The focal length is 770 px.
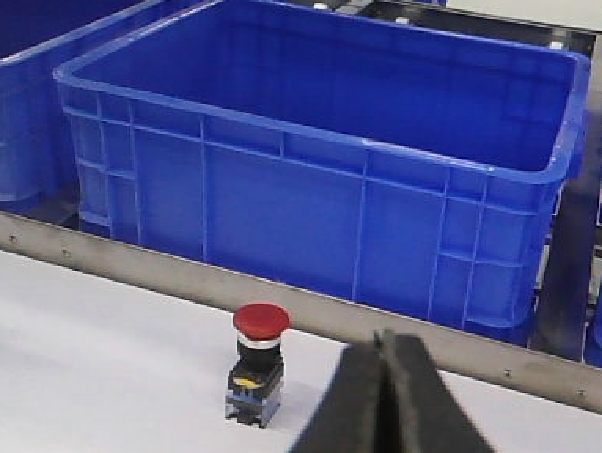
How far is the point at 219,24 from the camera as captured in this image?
2.934 ft

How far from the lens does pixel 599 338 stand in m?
0.596

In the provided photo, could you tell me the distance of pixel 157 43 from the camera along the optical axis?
2.596 feet

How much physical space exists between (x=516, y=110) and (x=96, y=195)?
44.5 centimetres

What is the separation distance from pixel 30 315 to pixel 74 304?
3.6 cm

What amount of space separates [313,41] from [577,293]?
0.419 m

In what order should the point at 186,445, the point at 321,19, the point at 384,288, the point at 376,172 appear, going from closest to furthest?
the point at 186,445 < the point at 376,172 < the point at 384,288 < the point at 321,19

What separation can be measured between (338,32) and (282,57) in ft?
0.260

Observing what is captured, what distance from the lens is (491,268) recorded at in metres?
0.587

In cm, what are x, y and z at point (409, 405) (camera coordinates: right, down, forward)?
(1.3, 2.1, 9.1)

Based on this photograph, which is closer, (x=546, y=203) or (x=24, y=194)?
(x=546, y=203)

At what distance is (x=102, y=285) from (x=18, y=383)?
0.152m

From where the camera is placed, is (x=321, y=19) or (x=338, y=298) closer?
(x=338, y=298)

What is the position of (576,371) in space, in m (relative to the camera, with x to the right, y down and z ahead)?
(0.211, 0.111, 0.585)

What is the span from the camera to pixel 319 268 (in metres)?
0.653

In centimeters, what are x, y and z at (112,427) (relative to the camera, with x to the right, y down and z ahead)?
(-12.4, 13.3, 53.9)

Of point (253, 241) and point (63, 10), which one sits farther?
point (63, 10)

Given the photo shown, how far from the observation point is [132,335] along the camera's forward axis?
0.642m

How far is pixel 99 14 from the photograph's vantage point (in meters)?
0.978

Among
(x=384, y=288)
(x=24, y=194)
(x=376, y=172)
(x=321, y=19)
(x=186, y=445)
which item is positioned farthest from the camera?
(x=321, y=19)

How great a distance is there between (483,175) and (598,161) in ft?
1.416

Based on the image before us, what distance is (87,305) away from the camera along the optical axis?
0.678 metres

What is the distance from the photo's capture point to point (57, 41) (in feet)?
2.437
